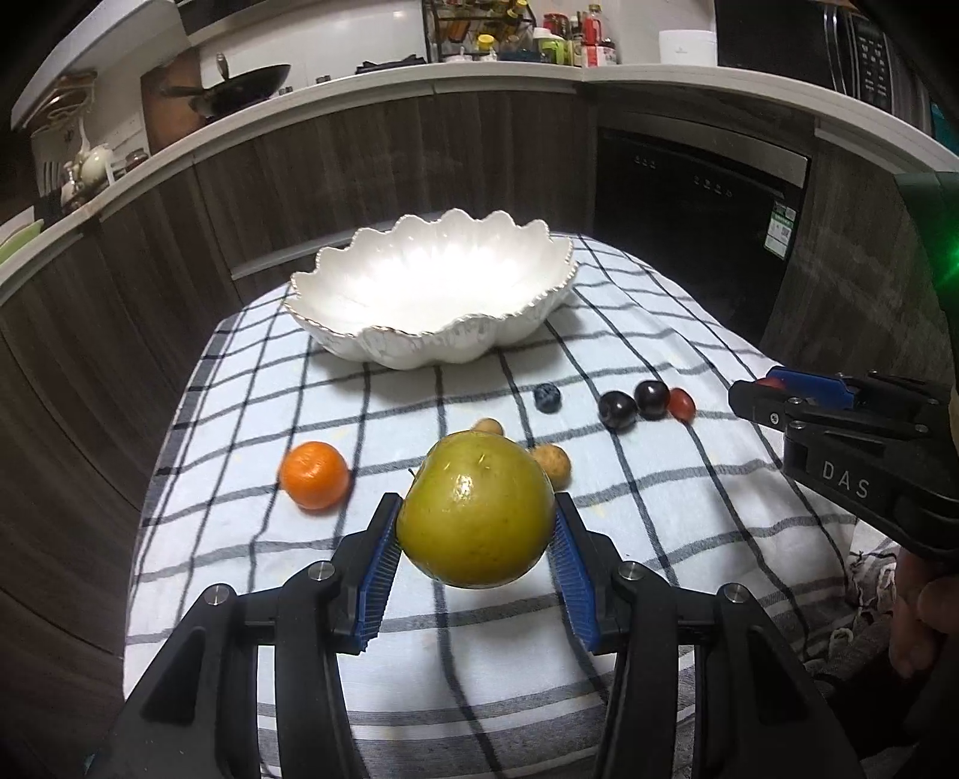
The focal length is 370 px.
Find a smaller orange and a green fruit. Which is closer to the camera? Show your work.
Smaller orange: at (314, 474), depth ≈ 20.6 cm
Green fruit: at (474, 523), depth ≈ 8.5 cm
Comparison: 8.5 < 20.6
Closer: green fruit
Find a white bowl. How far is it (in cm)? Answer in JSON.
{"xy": [454, 287], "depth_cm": 40.5}
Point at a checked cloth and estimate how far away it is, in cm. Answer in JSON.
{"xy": [471, 682], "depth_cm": 14.2}
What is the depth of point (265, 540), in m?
0.203
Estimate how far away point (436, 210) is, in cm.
81.7
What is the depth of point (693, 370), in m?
0.280
